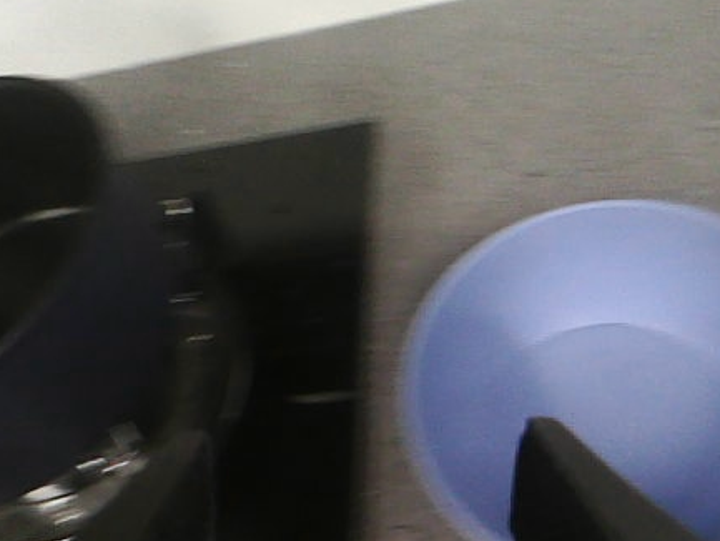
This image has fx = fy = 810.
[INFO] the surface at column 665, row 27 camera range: 474 mm
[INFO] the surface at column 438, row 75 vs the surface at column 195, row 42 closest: the surface at column 438, row 75
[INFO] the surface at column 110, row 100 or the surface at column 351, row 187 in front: the surface at column 351, row 187
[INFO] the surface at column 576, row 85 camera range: 468 mm
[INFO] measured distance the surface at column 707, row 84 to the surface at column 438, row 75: 155 mm
